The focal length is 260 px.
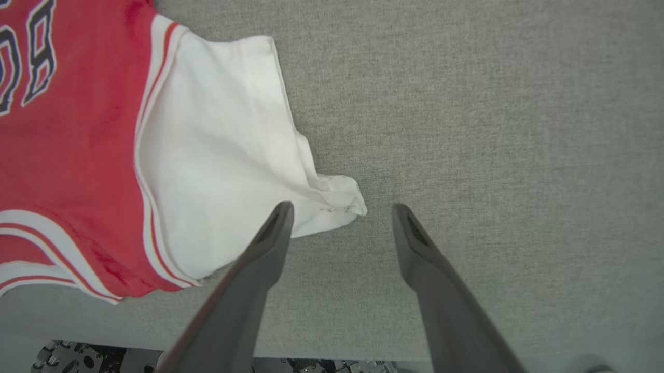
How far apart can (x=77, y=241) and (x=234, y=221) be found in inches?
4.42

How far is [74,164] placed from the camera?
0.15m

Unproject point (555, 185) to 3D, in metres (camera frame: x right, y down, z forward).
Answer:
(0.121, 0.000, 0.134)

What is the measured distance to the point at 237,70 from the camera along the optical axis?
5.12 inches

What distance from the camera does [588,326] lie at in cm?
14.4

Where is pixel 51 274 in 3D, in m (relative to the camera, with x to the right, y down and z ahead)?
(-0.191, 0.060, 0.163)

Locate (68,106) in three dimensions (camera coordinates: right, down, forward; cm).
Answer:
(-15.6, -4.7, 14.2)

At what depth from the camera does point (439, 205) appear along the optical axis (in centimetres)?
14.1

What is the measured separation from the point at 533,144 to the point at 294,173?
12.8 cm

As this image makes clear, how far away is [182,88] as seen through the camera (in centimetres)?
13.3

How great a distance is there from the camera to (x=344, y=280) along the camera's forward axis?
154mm

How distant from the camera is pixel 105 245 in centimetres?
15.4

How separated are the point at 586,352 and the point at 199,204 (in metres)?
0.25

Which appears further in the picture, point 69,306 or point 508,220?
point 69,306

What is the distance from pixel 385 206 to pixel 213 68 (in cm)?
11.8

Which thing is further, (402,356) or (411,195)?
(402,356)

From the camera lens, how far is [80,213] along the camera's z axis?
6.12 inches

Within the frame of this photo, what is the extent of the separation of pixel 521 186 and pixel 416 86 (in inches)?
3.09

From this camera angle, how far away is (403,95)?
134 millimetres

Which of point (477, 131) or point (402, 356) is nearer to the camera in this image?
point (477, 131)

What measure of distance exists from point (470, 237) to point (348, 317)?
0.09 meters
